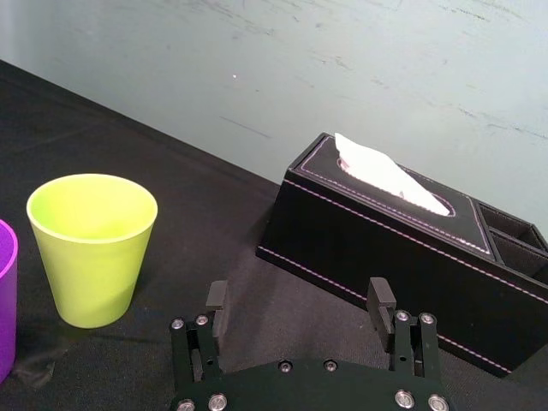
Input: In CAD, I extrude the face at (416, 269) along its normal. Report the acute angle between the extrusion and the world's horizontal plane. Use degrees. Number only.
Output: 1
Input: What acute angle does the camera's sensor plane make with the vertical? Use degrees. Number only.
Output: 31
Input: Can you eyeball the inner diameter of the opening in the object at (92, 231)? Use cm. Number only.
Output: 6.0
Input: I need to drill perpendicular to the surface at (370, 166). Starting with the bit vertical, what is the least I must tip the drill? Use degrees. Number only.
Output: 39
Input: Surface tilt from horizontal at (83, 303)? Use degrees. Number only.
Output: 81
